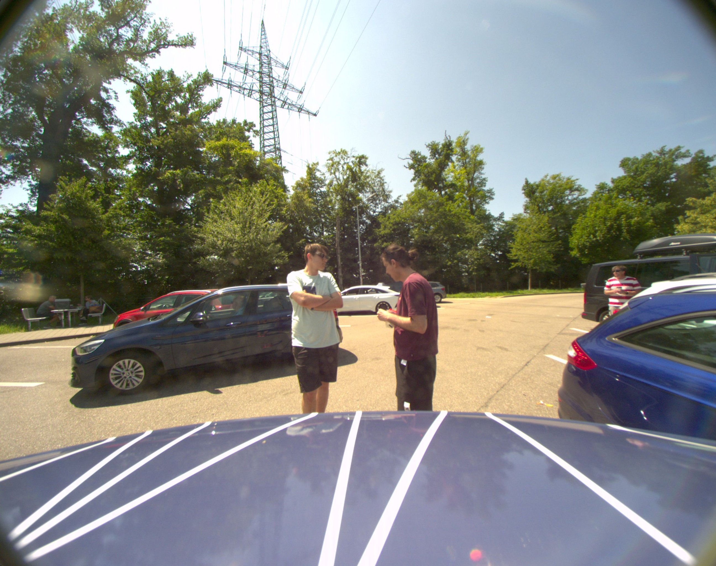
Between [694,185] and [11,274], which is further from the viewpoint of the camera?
[694,185]

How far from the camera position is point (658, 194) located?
1780 inches

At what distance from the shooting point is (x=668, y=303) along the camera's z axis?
334 centimetres

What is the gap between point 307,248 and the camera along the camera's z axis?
2401 cm

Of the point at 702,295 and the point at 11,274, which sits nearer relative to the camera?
the point at 702,295

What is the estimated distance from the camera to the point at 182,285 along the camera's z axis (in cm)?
2041

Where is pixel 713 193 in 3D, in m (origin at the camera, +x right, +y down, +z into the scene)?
(19.65, -5.15, 13.95)

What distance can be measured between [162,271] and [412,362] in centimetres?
2375

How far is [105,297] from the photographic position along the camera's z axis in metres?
18.3

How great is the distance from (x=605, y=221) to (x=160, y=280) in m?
39.9

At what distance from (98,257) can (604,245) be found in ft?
127

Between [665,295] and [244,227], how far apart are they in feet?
58.4

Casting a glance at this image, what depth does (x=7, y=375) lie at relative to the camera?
520cm

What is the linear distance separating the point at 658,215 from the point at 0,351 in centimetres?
7326

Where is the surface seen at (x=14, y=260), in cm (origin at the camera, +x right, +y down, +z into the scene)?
(-2120, -157, 1545)

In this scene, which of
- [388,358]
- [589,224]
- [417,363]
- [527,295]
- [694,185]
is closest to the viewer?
[417,363]

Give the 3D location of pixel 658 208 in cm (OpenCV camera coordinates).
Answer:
(5165, -1326, 4334)

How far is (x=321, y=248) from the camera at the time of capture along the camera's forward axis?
78.9 feet

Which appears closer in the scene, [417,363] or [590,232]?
[417,363]

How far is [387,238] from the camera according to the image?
26.7 m

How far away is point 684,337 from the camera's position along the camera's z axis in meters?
1.34

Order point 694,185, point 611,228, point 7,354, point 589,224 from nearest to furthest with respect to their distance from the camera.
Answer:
point 7,354, point 611,228, point 589,224, point 694,185

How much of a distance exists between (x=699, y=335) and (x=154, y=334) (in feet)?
17.8
